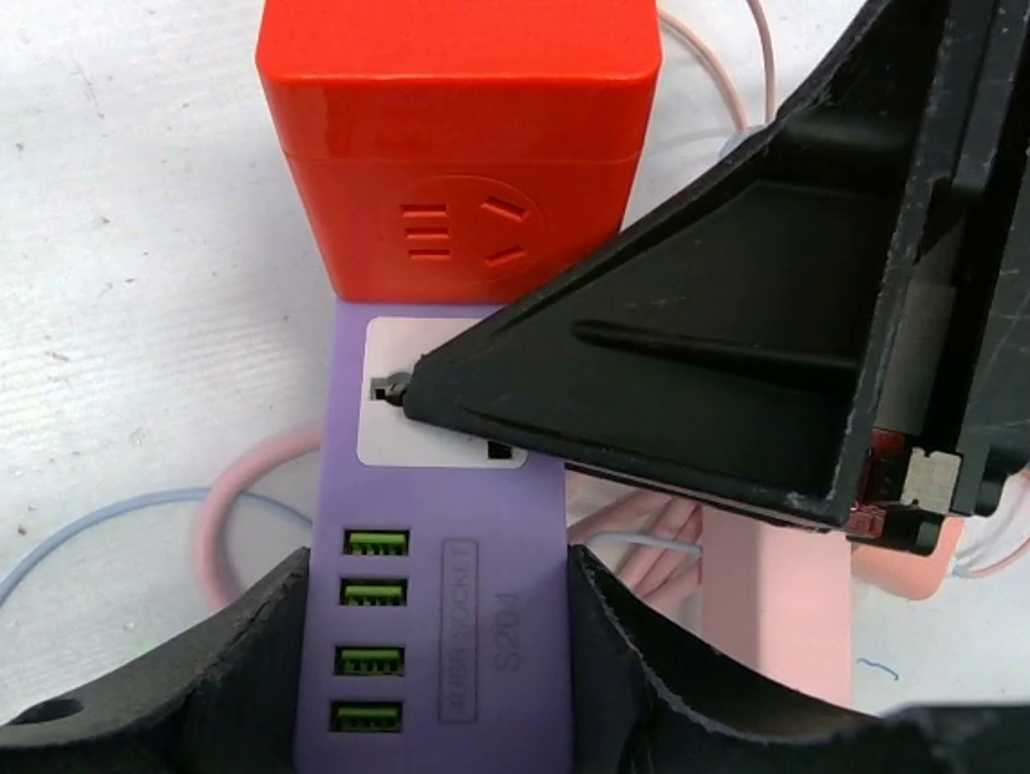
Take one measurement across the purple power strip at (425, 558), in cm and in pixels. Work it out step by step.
Actual span ≈ 4.7 cm
Edge pixels: (312, 554), (563, 564)
Span in pixels = √((563 − 312)² + (564 − 554)²) = 251 px
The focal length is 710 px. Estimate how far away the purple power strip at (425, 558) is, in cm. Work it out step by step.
Depth = focal length × actual span ÷ span in pixels = 710 × 4.7 ÷ 251 = 13.3 cm
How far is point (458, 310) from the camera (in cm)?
14.8
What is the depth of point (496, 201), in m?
0.12
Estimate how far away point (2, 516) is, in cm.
19.2
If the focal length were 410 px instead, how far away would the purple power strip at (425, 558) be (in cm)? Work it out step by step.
Depth = focal length × actual span ÷ span in pixels = 410 × 4.7 ÷ 251 = 7.7 cm
